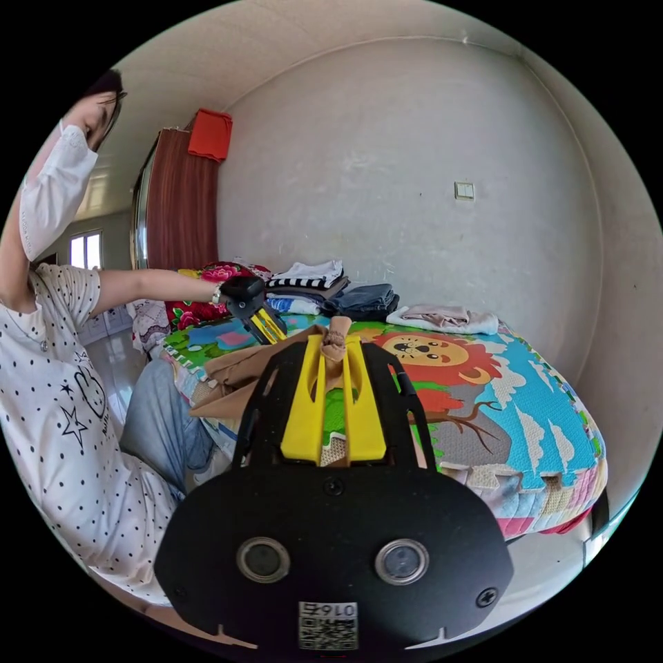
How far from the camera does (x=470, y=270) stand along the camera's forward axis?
91.9 centimetres

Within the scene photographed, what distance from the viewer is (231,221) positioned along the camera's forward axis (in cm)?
152.1

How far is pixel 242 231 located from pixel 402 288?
4.779 ft

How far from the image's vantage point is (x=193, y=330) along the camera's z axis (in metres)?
0.812

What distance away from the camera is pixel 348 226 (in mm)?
1147

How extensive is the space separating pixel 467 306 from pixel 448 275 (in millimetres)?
221

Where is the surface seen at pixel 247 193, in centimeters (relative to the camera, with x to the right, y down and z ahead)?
(-76.9, -128.5, 135.9)

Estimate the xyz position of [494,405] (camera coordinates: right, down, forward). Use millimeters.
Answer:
(314, 134, 289)

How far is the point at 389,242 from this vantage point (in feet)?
3.537

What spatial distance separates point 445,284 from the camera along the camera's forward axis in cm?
101.6

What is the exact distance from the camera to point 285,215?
4.260 feet

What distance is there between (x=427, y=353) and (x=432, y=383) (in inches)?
6.75

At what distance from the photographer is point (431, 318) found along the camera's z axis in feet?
2.514

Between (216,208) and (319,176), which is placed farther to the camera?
(216,208)

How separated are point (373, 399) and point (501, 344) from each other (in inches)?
30.40

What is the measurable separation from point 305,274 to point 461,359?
3.045 feet

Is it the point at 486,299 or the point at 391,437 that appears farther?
the point at 486,299

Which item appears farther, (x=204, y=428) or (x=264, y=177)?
(x=264, y=177)

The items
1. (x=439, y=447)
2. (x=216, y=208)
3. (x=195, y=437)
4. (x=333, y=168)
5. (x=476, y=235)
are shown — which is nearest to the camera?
(x=439, y=447)

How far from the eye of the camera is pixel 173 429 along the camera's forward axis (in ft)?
1.473

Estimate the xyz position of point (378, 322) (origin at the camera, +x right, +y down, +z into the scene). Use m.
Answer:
(0.213, -0.072, 0.915)

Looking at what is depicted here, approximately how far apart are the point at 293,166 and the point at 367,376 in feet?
5.612

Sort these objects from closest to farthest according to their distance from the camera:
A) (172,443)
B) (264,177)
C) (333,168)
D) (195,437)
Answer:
(172,443)
(195,437)
(333,168)
(264,177)
